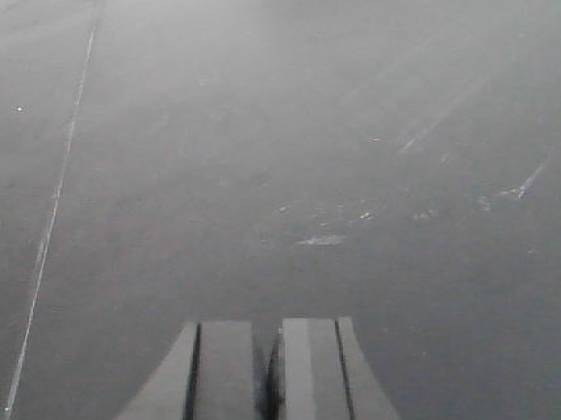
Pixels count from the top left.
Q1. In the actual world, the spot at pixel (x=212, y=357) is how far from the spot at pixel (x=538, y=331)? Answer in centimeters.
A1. About 17.9 centimeters

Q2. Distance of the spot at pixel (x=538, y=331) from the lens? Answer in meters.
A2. About 0.244 meters

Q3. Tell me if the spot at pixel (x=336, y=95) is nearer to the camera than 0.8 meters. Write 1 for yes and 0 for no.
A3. 1

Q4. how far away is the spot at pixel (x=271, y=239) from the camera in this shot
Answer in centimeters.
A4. About 31.8 centimeters

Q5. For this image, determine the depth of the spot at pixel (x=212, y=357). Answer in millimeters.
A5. About 101 millimeters

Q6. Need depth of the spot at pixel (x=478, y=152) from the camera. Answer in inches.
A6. About 13.1 inches

